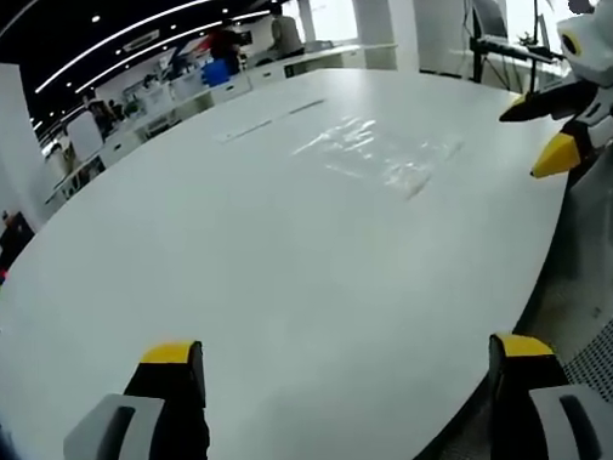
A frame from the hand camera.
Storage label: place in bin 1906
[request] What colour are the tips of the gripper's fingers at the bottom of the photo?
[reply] Yellow
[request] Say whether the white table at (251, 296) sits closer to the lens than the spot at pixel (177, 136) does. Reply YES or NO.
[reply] YES.
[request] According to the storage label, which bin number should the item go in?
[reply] Bin 1906
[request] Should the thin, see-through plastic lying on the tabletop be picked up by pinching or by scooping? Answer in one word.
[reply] Pinching
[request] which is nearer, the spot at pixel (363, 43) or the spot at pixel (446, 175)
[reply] The spot at pixel (446, 175).
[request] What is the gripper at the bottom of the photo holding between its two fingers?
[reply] Nothing
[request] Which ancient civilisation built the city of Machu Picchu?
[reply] Machu Picchu was built by the Inca civilisation.
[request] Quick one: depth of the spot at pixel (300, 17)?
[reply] Approx. 4165mm.
